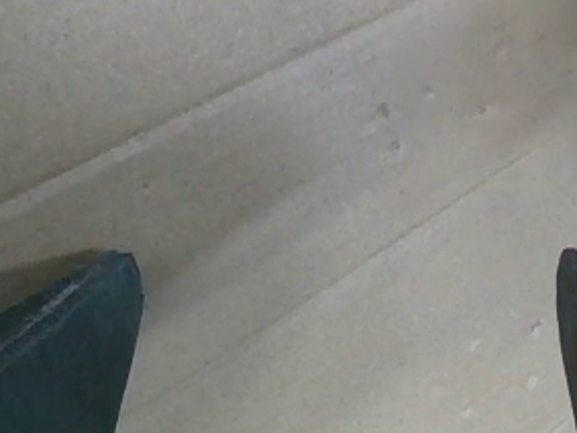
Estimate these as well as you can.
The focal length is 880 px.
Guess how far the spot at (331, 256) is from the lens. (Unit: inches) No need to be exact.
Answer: About 7 in.
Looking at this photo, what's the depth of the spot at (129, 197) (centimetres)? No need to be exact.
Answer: Roughly 15 cm from the viewpoint.
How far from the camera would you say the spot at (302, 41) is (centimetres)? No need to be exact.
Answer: The spot at (302, 41) sits about 16 cm away.
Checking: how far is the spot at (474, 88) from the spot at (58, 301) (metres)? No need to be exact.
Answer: Approximately 0.11 m.
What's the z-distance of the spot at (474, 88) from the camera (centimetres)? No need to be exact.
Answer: Approximately 19 cm.
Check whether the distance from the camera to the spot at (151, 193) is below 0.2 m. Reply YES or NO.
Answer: YES
